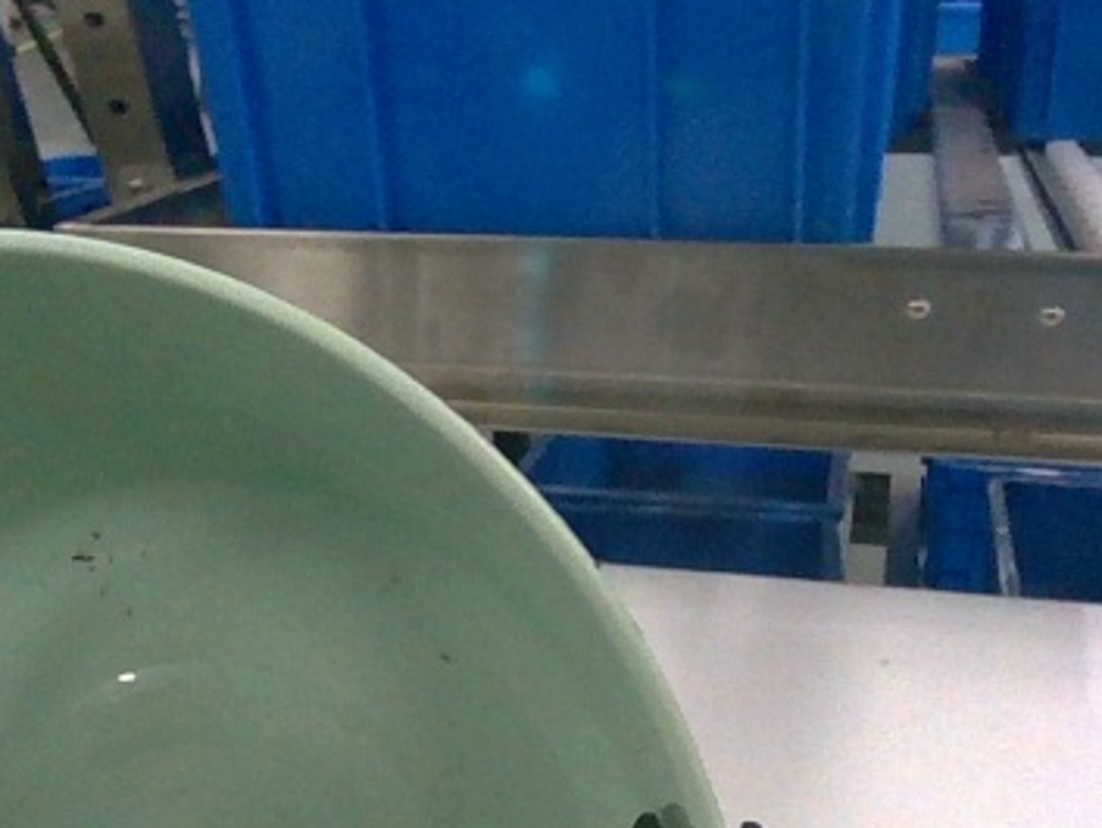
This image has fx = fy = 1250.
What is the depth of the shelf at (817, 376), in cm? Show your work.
True size ≈ 9.8 cm
Opposite edges: (815, 446), (821, 249)
Size in pixels = sqrt((821 - 815)^2 + (446 - 249)^2) = 197 px
Depth = focal length * true size / size in pixels = 1250 * 9.8 / 197 = 62.2 cm
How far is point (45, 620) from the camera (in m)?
0.124
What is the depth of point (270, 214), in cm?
64.0
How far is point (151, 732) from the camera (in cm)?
12.5
